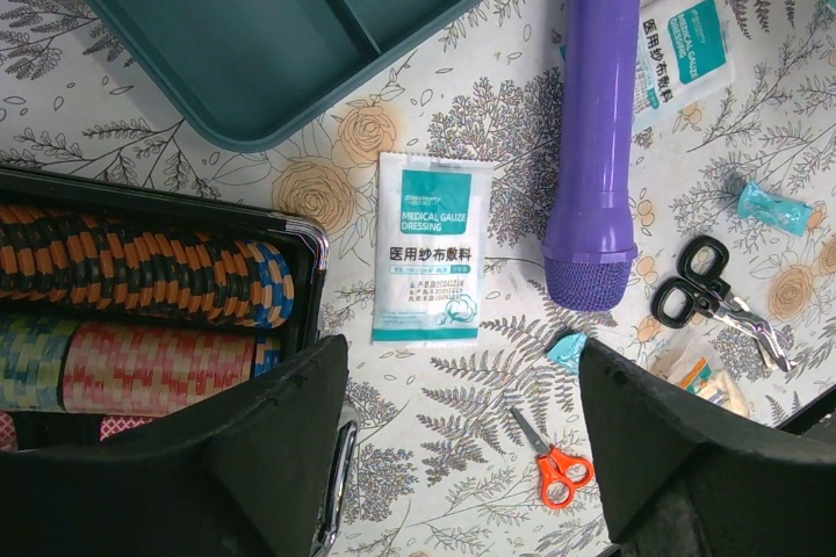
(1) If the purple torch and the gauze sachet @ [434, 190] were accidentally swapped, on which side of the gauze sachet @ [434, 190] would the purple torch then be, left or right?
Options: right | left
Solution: left
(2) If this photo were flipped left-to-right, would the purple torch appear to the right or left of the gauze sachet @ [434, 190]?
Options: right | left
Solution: left
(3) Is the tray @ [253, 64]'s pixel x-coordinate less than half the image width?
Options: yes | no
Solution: yes
